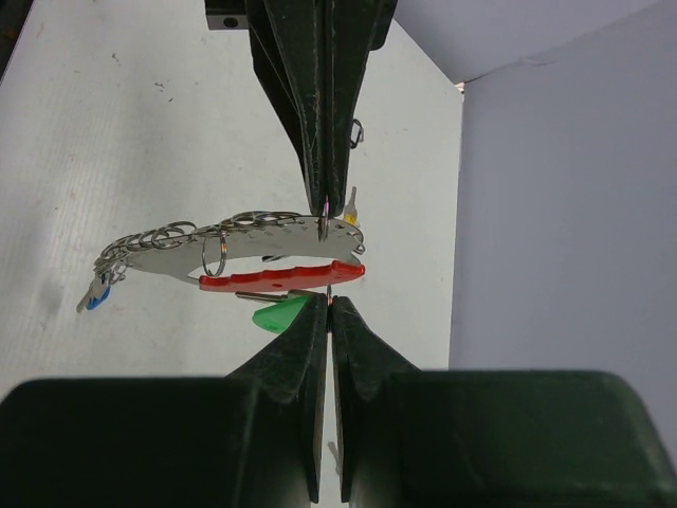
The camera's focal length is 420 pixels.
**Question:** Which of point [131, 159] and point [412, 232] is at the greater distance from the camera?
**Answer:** point [412, 232]

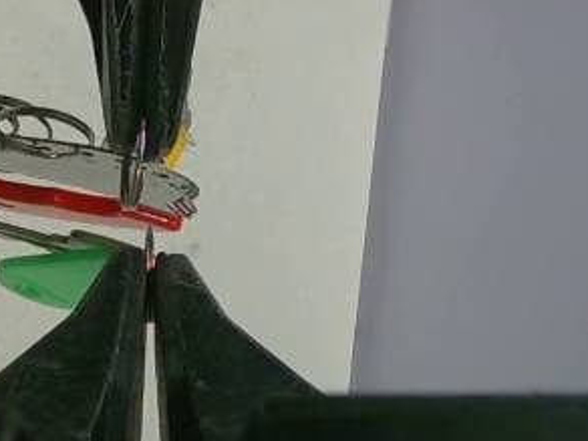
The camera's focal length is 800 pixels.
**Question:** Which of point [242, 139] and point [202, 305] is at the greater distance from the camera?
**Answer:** point [242, 139]

